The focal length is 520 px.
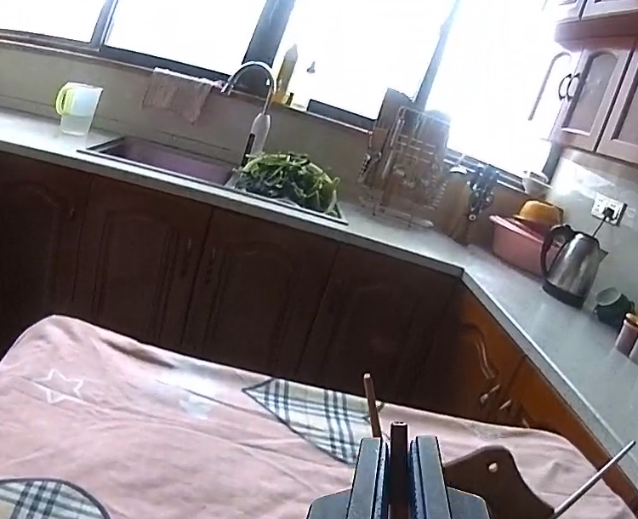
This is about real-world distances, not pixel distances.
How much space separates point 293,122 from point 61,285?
0.960 m

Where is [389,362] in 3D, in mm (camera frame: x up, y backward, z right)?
(-301, -1520, 205)

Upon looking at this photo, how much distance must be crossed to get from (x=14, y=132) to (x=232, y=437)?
132.9 cm

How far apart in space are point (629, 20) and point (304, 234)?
113.3cm

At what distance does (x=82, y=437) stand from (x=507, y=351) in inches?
36.18

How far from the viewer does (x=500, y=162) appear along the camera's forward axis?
2.097 meters

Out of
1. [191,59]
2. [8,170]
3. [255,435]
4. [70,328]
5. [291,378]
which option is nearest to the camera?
[255,435]

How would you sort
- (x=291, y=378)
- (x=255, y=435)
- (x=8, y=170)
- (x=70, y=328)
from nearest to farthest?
(x=255, y=435), (x=70, y=328), (x=8, y=170), (x=291, y=378)

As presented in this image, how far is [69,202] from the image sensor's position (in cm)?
132.1

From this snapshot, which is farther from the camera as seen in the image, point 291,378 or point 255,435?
point 291,378

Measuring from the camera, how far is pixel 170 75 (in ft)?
5.742

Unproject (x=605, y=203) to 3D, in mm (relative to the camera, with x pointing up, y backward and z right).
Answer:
(226, -1707, 1029)

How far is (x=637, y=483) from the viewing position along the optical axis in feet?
1.969

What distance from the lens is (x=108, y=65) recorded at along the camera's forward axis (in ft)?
5.685

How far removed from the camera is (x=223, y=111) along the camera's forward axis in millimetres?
1794

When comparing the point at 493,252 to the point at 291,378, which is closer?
the point at 291,378

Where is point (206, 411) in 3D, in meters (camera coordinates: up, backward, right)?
(-0.166, -0.562, -0.129)

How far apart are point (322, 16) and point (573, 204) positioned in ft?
4.080

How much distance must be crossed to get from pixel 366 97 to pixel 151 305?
1157mm

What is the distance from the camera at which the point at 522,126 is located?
6.294ft

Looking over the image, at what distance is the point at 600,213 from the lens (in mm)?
1708

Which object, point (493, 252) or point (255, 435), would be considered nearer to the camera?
point (255, 435)

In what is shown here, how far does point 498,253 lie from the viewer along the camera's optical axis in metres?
1.833
